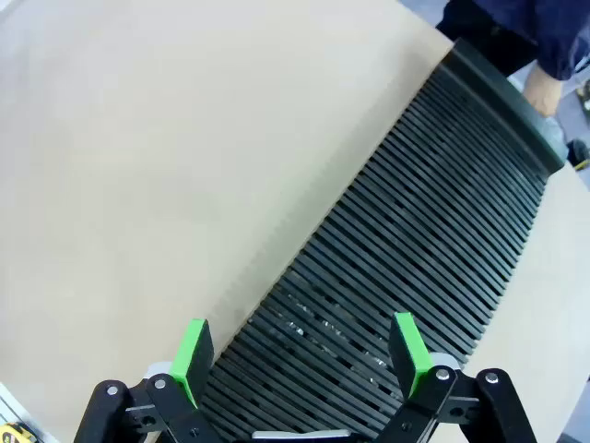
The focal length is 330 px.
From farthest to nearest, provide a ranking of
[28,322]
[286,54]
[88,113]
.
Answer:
[286,54], [88,113], [28,322]

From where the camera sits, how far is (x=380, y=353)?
9.58 inches

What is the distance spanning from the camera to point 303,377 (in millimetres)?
232

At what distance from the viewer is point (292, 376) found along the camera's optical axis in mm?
230

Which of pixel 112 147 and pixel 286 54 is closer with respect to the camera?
pixel 112 147

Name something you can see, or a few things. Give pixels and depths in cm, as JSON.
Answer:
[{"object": "long black slotted rack", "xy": [406, 249], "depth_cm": 25.8}]

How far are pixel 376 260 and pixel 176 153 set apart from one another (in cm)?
18.6

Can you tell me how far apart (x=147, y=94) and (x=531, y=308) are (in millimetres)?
440

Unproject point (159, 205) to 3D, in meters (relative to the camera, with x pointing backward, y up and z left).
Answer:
(-0.255, 0.019, 0.111)

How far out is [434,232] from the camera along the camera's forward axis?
0.865 feet

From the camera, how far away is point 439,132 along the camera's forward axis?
28.0 cm

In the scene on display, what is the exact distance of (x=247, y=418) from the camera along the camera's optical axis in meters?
0.220

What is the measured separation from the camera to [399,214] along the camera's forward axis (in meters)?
0.262

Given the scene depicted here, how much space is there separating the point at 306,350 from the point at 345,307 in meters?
0.043

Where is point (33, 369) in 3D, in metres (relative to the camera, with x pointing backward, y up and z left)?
(-0.214, -0.127, 0.237)

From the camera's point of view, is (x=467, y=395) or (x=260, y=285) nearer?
(x=467, y=395)

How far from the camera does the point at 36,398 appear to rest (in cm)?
21.0

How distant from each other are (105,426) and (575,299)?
0.464 meters
